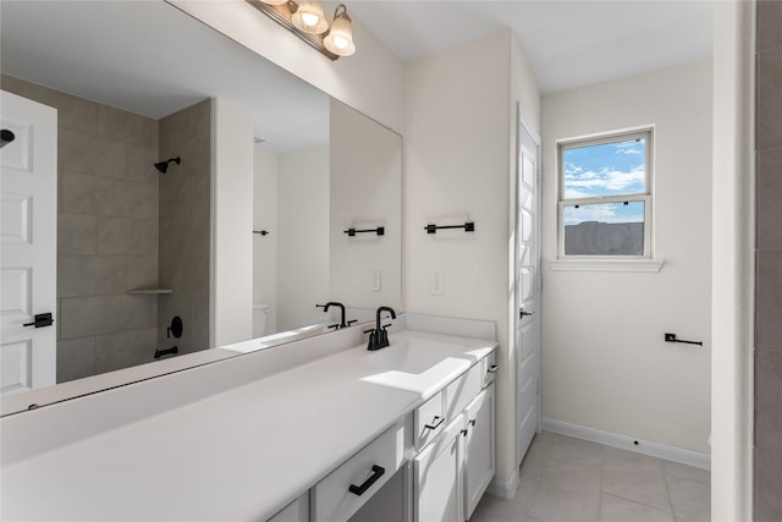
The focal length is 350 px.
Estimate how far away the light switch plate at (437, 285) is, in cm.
210.4
